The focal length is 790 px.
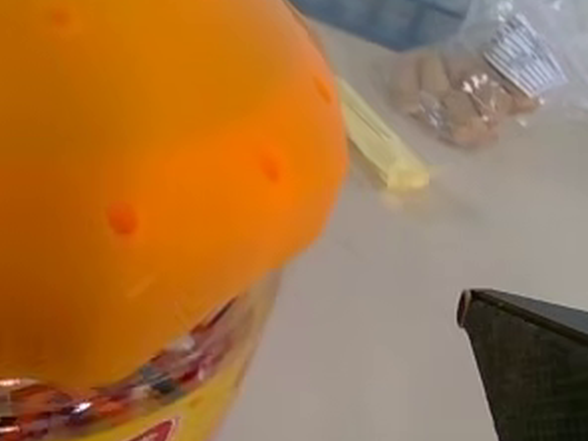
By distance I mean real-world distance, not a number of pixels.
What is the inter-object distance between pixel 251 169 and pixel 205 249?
14mm

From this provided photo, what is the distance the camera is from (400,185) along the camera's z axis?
461mm

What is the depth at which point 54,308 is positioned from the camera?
0.094 meters

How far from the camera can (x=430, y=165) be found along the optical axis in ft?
1.669

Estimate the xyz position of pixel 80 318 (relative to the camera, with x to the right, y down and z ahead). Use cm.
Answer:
(-2.7, 1.2, 9.6)

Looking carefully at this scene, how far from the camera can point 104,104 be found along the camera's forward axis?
101 mm

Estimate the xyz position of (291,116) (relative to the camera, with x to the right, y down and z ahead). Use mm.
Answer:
(-1, -16, 123)

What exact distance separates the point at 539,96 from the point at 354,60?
0.146m

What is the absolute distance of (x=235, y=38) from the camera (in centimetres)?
12.3

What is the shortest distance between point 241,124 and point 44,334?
4.1cm

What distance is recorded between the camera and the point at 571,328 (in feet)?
0.284

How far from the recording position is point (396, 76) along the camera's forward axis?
1.874 ft

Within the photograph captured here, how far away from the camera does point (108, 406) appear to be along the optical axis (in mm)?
119

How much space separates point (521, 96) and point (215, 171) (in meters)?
0.439

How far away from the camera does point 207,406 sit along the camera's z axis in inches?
5.72

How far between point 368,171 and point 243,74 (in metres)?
0.362

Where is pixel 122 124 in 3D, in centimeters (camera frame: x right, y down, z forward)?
(-2.3, -1.3, 10.1)
